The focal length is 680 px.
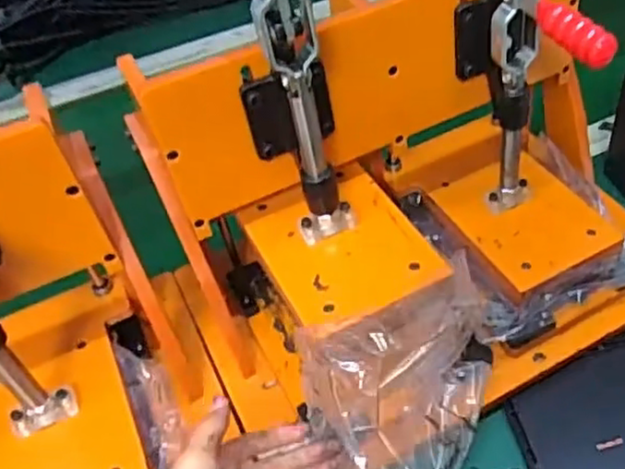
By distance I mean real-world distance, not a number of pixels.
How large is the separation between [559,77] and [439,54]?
0.134 meters

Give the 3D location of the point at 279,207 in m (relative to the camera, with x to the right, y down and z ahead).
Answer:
(-0.023, -0.020, 0.509)

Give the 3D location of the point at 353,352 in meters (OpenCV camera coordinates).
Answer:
(0.025, 0.069, 0.397)

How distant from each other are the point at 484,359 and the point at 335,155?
7.25 inches

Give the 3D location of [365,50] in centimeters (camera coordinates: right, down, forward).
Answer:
(3.6, -12.2, 45.1)

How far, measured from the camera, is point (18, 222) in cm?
44.7

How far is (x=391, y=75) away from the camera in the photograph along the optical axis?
1.551 ft

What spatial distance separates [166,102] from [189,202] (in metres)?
0.073

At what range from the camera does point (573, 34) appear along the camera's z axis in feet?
1.254

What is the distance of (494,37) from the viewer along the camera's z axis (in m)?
0.449

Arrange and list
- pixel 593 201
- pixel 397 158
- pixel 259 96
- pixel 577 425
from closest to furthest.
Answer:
pixel 259 96 < pixel 577 425 < pixel 593 201 < pixel 397 158

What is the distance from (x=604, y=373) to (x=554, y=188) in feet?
0.513

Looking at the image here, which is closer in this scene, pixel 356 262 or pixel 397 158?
pixel 356 262

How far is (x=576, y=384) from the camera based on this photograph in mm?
494

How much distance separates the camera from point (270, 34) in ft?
1.224

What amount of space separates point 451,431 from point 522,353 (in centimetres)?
8.9

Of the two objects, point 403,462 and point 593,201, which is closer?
point 403,462

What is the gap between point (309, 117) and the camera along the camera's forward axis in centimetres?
41.6

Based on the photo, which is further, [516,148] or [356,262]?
[516,148]

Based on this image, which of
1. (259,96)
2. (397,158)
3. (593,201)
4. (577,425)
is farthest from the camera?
(397,158)

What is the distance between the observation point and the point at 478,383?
476 mm

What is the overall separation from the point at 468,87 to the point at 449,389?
0.222m

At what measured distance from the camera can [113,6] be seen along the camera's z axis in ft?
3.319
